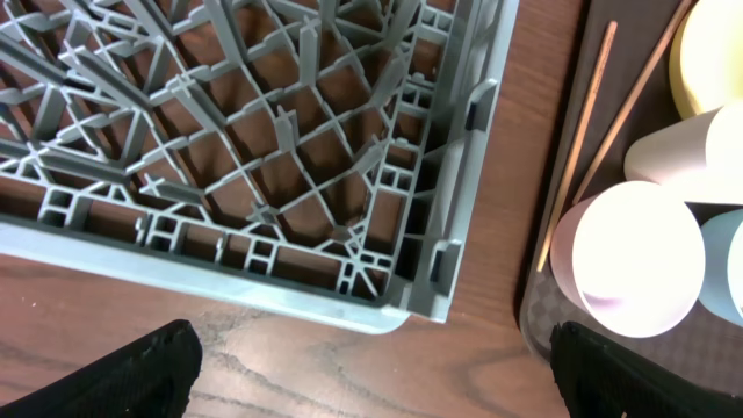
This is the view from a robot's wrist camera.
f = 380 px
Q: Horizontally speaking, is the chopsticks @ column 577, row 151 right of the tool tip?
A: yes
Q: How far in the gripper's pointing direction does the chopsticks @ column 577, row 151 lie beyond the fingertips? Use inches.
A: 9.8 in
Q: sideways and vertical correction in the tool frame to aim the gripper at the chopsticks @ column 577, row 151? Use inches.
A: right: 7.1 in and down: 1.1 in
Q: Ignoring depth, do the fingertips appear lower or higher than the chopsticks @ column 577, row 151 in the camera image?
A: lower
